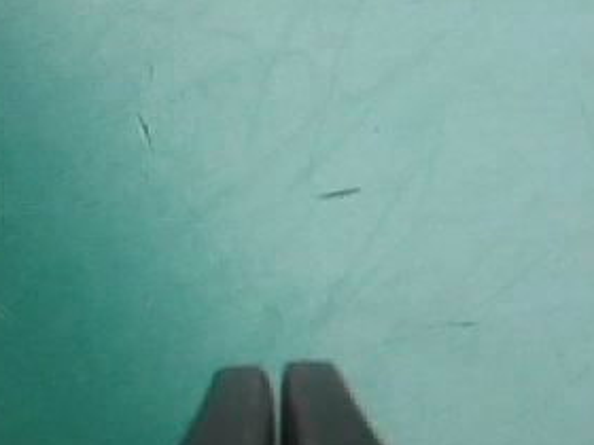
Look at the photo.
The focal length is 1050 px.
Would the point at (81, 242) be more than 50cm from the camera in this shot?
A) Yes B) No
B

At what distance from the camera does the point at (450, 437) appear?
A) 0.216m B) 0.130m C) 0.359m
A

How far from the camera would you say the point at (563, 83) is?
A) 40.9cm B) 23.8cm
B

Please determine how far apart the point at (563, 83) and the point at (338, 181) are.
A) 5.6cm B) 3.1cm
A

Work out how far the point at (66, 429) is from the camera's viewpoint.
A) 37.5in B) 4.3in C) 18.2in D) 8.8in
D

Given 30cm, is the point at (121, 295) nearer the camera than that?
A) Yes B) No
A

